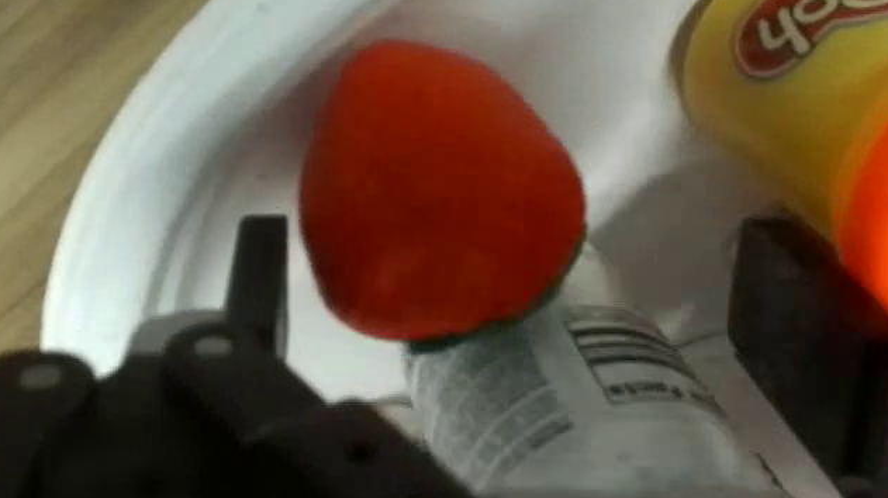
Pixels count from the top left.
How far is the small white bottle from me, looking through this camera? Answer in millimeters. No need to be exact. approx. 144 mm
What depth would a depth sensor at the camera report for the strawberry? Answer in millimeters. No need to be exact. approx. 142 mm
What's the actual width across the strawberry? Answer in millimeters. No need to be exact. approx. 41 mm
